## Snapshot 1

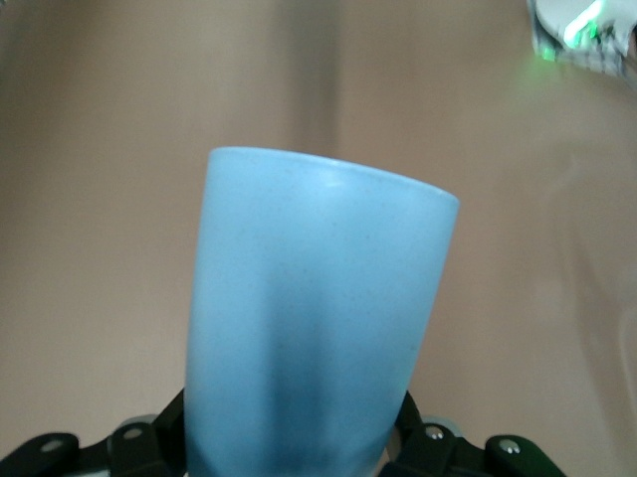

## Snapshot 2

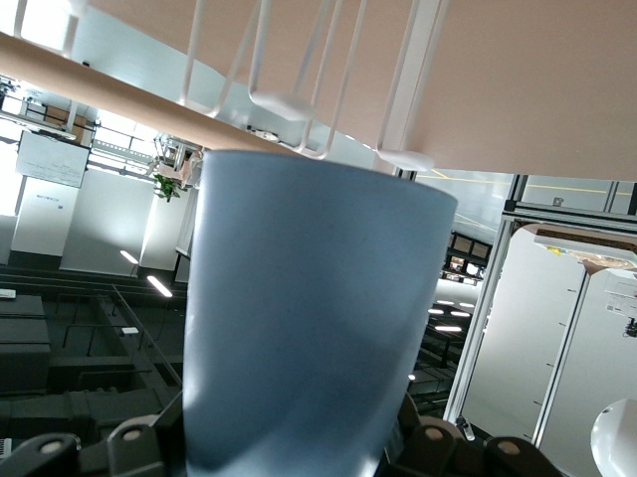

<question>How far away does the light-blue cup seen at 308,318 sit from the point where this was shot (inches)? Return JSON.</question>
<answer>{"result_in": 3.5}</answer>
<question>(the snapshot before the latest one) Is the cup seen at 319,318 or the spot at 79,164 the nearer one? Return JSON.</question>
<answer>{"result": "cup seen at 319,318"}</answer>
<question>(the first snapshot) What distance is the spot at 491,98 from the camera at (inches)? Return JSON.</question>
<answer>{"result_in": 28.3}</answer>
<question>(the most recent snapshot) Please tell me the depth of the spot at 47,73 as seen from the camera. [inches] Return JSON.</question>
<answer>{"result_in": 5.2}</answer>
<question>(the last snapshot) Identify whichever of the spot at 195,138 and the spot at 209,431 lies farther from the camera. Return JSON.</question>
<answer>{"result": "spot at 195,138"}</answer>
